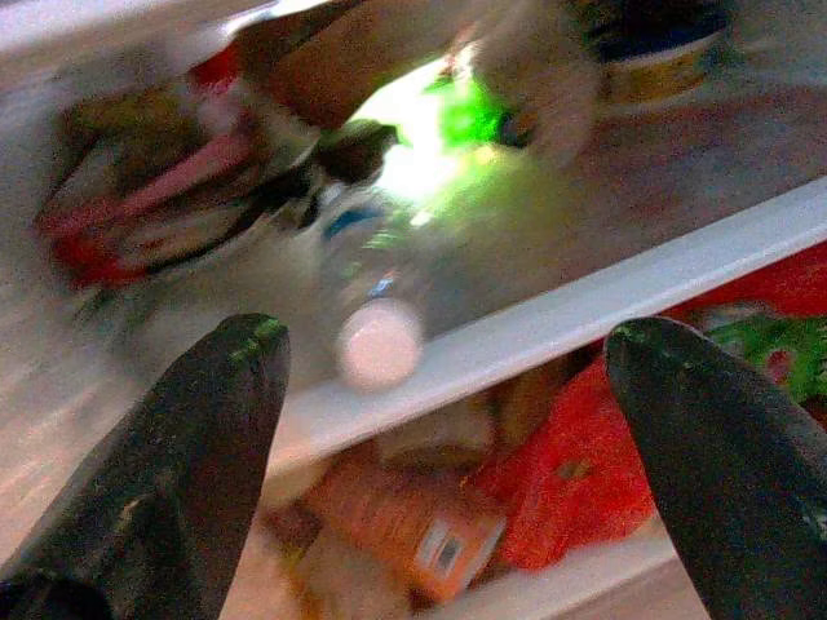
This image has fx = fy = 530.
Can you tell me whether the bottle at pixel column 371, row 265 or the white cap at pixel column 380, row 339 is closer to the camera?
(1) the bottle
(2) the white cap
(2)
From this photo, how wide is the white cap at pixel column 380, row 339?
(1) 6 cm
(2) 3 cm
(2)
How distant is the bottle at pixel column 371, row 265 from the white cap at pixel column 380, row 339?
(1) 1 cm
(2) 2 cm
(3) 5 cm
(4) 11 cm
(3)
